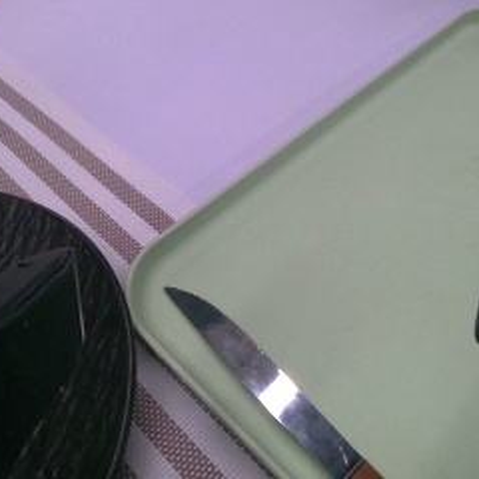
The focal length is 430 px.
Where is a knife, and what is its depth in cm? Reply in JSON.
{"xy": [260, 376], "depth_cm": 17.9}
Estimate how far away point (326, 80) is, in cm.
31.0
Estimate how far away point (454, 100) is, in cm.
29.4
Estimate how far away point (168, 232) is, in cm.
20.8
